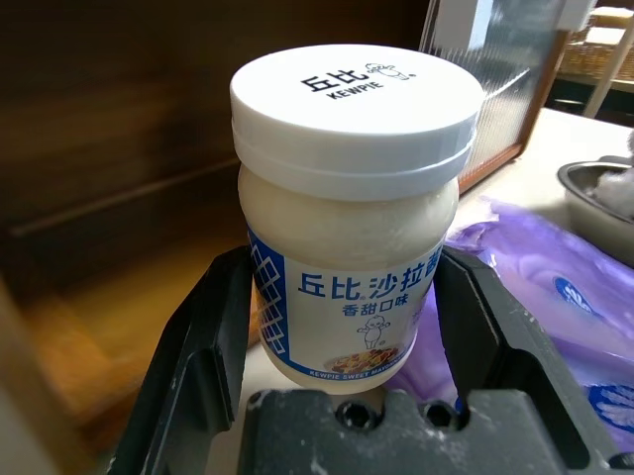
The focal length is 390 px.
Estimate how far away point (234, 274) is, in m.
0.095
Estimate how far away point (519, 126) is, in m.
0.422
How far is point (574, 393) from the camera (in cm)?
6.4
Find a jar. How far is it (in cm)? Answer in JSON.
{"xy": [353, 134], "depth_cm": 6.4}
